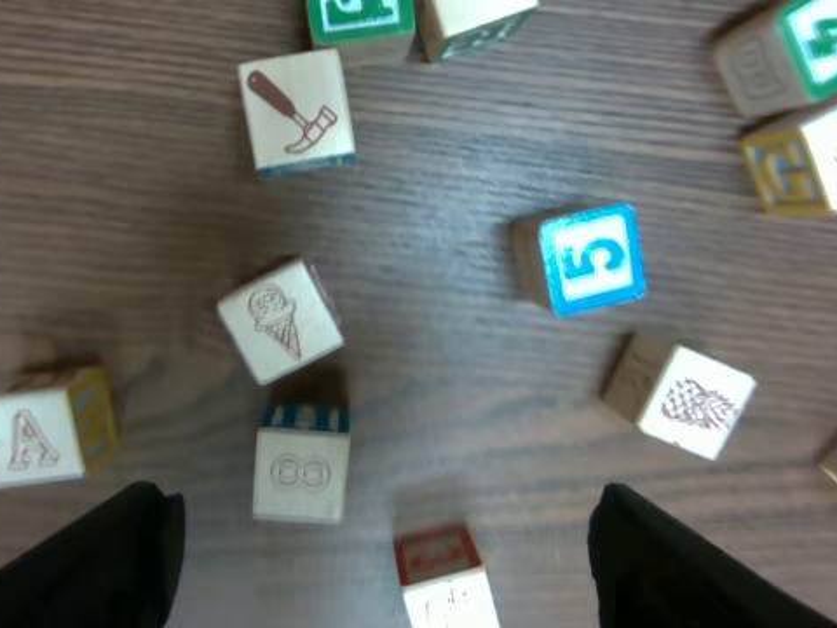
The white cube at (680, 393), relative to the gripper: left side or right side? right
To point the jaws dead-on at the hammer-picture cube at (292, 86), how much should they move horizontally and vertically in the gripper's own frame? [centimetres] left by 2.1 centimetres; up by 6.0 centimetres
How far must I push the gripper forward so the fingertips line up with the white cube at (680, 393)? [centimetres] 8.3 centimetres
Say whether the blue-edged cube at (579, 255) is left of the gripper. no
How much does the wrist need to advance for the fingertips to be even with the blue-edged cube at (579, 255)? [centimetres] 9.4 centimetres
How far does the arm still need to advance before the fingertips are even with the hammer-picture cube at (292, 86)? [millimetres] 106 millimetres
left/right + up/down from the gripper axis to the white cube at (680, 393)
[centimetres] right by 10.3 centimetres; down by 3.1 centimetres
